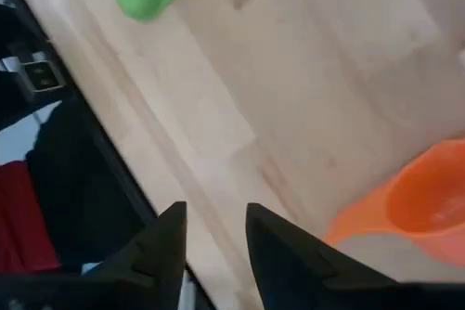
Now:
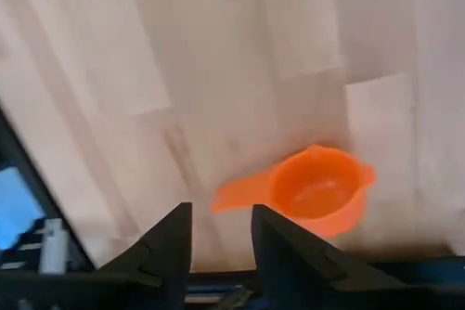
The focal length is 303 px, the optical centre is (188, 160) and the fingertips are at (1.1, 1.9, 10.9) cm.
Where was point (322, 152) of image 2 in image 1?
[455, 146]
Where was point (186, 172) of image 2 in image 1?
[290, 205]
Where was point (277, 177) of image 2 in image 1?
[396, 191]
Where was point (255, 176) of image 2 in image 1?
[369, 196]
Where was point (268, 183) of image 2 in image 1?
[384, 199]
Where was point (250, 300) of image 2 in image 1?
out of view
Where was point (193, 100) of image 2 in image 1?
[276, 126]
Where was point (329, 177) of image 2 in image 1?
out of view
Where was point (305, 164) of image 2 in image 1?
[434, 167]
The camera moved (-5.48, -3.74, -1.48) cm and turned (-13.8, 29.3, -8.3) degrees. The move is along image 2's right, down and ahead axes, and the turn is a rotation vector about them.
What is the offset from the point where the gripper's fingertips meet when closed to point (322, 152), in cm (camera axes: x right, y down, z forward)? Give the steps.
Same point in image 1: (455, 146)
Lens distortion: small
With the camera's turn undone = (455, 146) rotated by (13.8, -29.3, 8.3) degrees = (260, 103)
Parallax in x = 260 - 322 = -62 px
Pixels from centre = 260 - 188 = 72 px
Depth = (focal length · move right - pixels from centre · move ahead) / parallax = (303 · (-5.48) - 72 · (-1.48)) / (-62) = (-1660.44 - (-106.56)) / (-62) = -1553.88 / (-62) = 25.1 cm
Right of the camera = (x - centre x) · depth / focal length = (322 - 188) · 25.1 / 303 = 11.1 cm
Down from the camera = (y - centre y) · depth / focal length = (152 - 160) · 25.1 / 303 = -0.7 cm
Offset = (right, down, depth) - fingertips = (11.1, -0.7, 25.1) - (1.1, 1.9, 10.9) = (10.0, -2.6, 14.2) cm
Between the fingers? no
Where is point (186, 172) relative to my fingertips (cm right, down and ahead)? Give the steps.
Same point in image 1: (290, 205)
Lens distortion: small
With the camera's turn undone = (290, 205) rotated by (13.8, -29.3, 8.3) degrees = (128, 132)
Parallax in x = 128 - 186 = -58 px
Pixels from centre = 128 - 188 = -60 px
Depth = (focal length · move right - pixels from centre · move ahead) / parallax = (303 · (-5.48) - (-60) · (-1.48)) / (-58) = (-1660.44 - 88.8) / (-58) = -1749.24 / (-58) = 30.2 cm
Right of the camera = (x - centre x) · depth / focal length = (186 - 188) · 30.2 / 303 = -0.2 cm
Down from the camera = (y - centre y) · depth / focal length = (172 - 160) · 30.2 / 303 = 1.2 cm
Offset = (right, down, depth) - fingertips = (-0.2, 1.2, 30.2) - (1.1, 1.9, 10.9) = (-1.3, -0.7, 19.3) cm
Between the fingers? no
